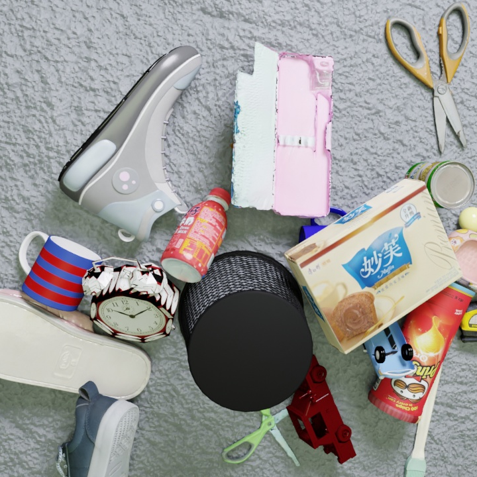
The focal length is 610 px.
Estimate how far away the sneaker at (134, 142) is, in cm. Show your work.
Opposite edges: (200, 54), (73, 201)
Real size across the line of sight ≈ 26.1 cm
Apparent size = sqrt((200 - 73)^2 + (201 - 54)^2) = 194 px
Depth = focal length * real size / apparent size = 610 * 26.1 / 194 = 82.1 cm
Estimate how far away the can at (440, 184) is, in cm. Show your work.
Opposite edges: (406, 177), (473, 177)
Real size across the line of sight ≈ 9.7 cm
Apparent size = 473 - 406 = 67 px
Depth = focal length * real size / apparent size = 610 * 9.7 / 67 = 88.3 cm
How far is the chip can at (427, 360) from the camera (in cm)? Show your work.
Opposite edges: (457, 282), (391, 416)
Real size across the line of sight ≈ 22.4 cm
Apparent size = sqrt((457 - 391)^2 + (416 - 282)^2) = 149 px
Depth = focal length * real size / apparent size = 610 * 22.4 / 149 = 91.7 cm
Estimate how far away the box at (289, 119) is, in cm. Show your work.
Opposite edges: (285, 52), (281, 215)
Real size across the line of sight ≈ 22.5 cm
Apparent size = sqrt((285 - 281)^2 + (215 - 52)^2) = 163 px
Depth = focal length * real size / apparent size = 610 * 22.5 / 163 = 84.2 cm
